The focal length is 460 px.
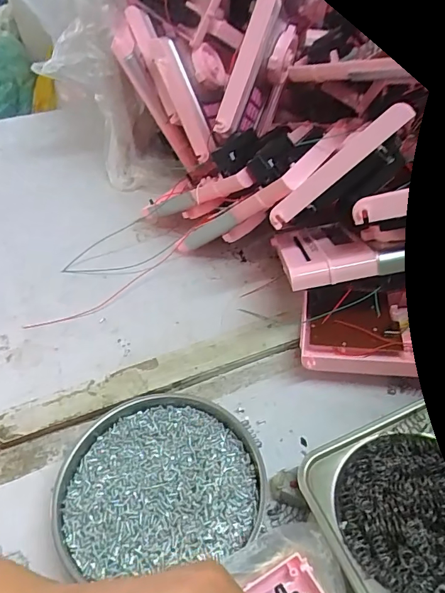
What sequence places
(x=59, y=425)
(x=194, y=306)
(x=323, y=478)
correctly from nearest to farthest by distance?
(x=323, y=478) < (x=59, y=425) < (x=194, y=306)

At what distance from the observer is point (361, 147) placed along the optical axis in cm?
34.7

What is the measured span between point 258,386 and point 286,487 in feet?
0.304

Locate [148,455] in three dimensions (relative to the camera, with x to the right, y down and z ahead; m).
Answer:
(-0.054, 0.115, 0.331)

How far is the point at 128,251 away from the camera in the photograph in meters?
0.498

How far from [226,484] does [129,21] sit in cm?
49.0

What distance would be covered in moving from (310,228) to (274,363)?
0.489 ft

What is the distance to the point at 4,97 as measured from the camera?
6.071 feet

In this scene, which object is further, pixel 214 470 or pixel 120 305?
pixel 120 305

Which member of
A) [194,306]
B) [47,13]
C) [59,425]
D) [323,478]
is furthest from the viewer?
[47,13]

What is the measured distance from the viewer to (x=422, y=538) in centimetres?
26.8

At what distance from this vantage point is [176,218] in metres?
0.515

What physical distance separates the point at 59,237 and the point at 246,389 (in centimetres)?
29.4

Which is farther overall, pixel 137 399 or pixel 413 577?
pixel 137 399

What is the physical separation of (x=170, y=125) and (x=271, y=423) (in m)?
0.359

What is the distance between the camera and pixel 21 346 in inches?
16.18

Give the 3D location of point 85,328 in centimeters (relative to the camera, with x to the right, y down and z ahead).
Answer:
(-12.7, 2.9, 42.5)

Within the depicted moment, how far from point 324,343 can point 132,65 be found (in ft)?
1.155

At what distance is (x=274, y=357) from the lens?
0.402 m

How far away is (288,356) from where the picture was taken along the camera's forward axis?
1.321 ft

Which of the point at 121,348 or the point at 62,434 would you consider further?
the point at 121,348

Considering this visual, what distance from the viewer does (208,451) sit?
329 mm

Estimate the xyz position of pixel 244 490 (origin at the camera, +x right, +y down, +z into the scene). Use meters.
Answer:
(0.015, 0.131, 0.309)
